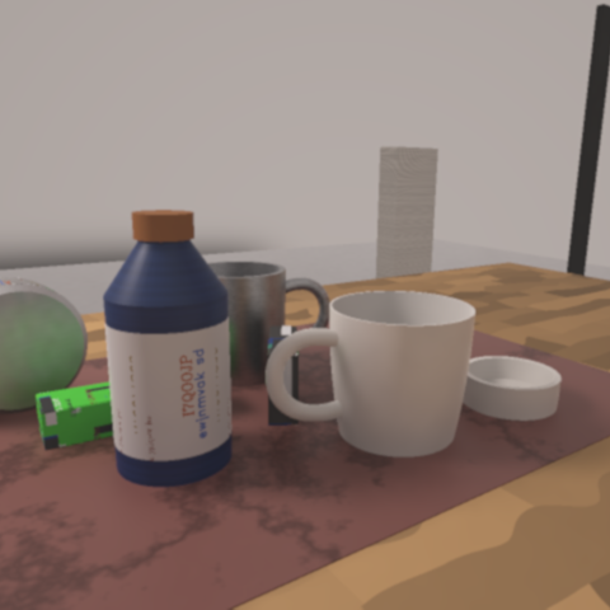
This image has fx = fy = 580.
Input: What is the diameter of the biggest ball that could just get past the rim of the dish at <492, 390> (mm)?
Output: 60
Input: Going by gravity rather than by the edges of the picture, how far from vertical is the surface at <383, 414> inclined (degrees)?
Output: 6
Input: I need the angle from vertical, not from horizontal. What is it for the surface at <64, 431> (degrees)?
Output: 0
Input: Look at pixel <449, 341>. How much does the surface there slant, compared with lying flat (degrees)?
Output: 89
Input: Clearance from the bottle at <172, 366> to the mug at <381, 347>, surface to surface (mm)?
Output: 19
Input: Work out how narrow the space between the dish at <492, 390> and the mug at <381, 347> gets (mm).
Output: 24
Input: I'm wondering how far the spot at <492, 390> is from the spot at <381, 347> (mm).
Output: 111
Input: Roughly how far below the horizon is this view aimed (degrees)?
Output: 14
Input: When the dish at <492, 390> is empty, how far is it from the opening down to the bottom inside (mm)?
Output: 16
